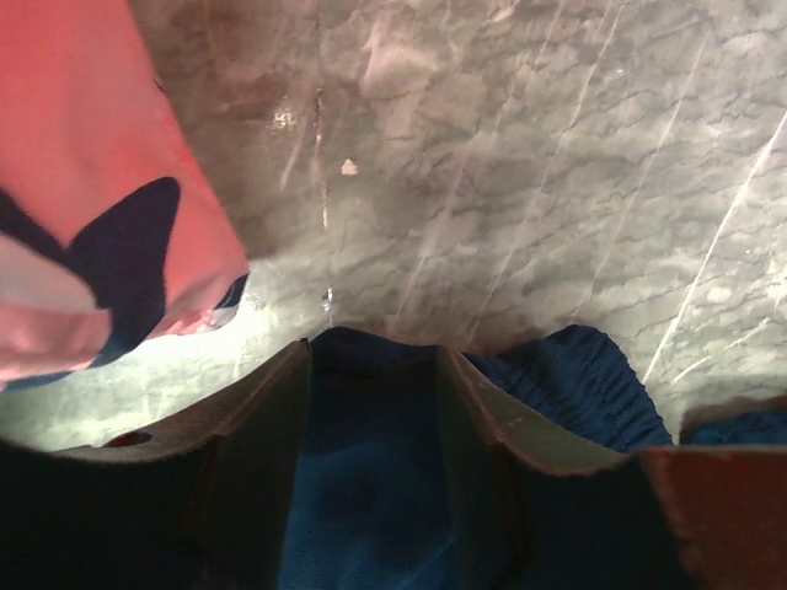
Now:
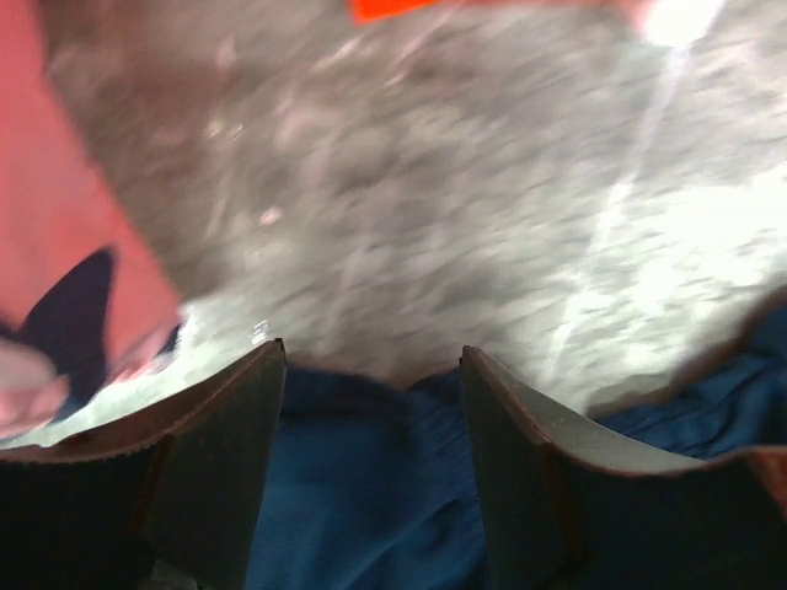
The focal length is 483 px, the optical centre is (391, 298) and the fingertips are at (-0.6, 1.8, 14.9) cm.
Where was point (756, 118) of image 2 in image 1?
out of view
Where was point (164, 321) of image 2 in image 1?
[226, 270]
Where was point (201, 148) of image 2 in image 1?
[278, 86]
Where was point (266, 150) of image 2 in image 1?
[349, 91]
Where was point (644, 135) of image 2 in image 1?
out of view
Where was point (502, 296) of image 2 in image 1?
[601, 281]
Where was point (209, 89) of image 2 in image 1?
[292, 19]
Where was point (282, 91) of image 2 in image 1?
[373, 22]
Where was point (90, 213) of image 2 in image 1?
[154, 142]
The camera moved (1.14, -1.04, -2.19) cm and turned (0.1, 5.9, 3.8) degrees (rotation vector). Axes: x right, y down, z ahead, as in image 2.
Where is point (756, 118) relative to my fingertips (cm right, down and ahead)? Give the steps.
Match in image 1: out of view, so can't triangulate
Depth ≈ 21.9 cm
Right of the camera ≈ 16.8 cm
Down from the camera ≈ -8.3 cm
Offset = (right, down, depth) − fingertips = (16.8, -8.3, 21.9) − (-0.6, 1.8, 14.9) = (17.4, -10.1, 7.0) cm
Between the fingers? no
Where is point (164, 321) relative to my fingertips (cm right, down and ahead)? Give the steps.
Match in image 1: (226, 270)
Lens distortion: small
With the camera's turn undone = (226, 270) rotated by (-0.1, -5.9, -3.8) degrees = (167, 283)
Shift in y = 283 − 321 = -38 px
Pixels from centre = 283 − 298 = -15 px
Depth = (focal length × move down − pixels from centre × move ahead) / shift = (483 × (-1.04) − (-15) × (-2.19)) / (-38) = (-502.32 − 32.85) / (-38) = -535.17 / (-38) = 14.1 cm
Right of the camera = (x − centre x) × depth / focal length = (164 − 391) × 14.1 / 483 = -6.6 cm
Down from the camera = (y − centre y) × depth / focal length = (321 − 298) × 14.1 / 483 = 0.7 cm
Offset = (right, down, depth) − fingertips = (-6.6, 0.7, 14.1) − (-0.6, 1.8, 14.9) = (-6.0, -1.1, -0.8) cm
Between the fingers? no
